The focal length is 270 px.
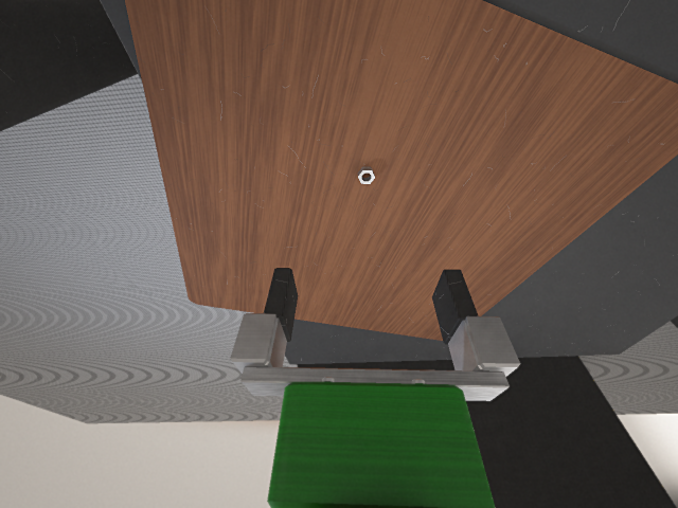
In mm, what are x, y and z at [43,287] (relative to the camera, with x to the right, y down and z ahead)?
(-1949, 220, 1753)

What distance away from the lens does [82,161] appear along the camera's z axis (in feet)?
3.714

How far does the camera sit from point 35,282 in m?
1.714

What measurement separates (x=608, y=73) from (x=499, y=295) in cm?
25.5

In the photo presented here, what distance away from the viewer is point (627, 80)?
0.183 metres

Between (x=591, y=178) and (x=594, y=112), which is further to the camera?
(x=591, y=178)

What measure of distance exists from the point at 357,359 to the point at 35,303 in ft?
8.497

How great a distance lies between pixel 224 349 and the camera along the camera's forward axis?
7.834 ft

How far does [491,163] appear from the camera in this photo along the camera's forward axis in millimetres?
225

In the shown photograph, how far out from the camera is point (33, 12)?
0.261 m

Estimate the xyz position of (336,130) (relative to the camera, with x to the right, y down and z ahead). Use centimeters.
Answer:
(-0.2, -9.6, 20.7)

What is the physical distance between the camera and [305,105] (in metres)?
0.194

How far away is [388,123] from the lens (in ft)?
0.665

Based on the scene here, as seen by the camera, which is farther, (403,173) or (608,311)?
(608,311)

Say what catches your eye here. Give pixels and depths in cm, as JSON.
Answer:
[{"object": "nut", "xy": [368, 179], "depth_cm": 23.2}]

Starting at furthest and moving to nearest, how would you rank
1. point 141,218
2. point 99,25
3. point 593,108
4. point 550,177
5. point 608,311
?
point 141,218
point 608,311
point 99,25
point 550,177
point 593,108

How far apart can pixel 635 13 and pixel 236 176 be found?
0.290 meters

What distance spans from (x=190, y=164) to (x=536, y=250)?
36.3cm
